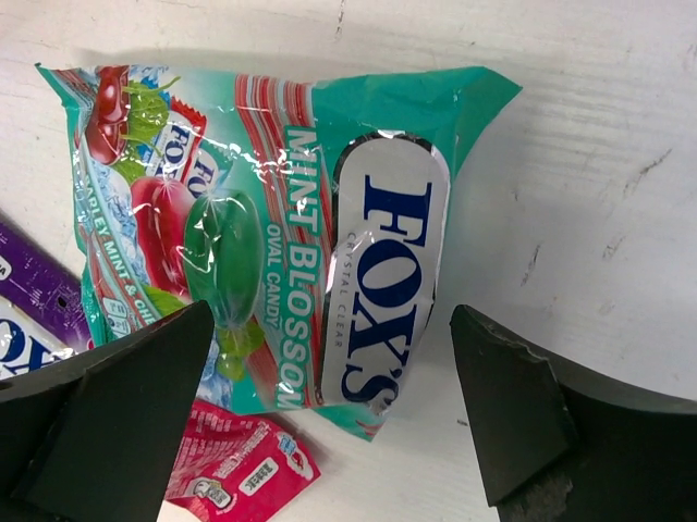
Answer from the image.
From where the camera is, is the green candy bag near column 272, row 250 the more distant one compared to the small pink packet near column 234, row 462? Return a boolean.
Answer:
False
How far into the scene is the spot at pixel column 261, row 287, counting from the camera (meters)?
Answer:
0.142 m.
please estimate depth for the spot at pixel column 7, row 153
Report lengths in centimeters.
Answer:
Maybe 19.2 cm.
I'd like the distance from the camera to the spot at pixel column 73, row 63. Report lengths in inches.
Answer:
Close to 6.6 in.
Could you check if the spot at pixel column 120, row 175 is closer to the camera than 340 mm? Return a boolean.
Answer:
True
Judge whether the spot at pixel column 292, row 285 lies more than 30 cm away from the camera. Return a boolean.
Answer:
False
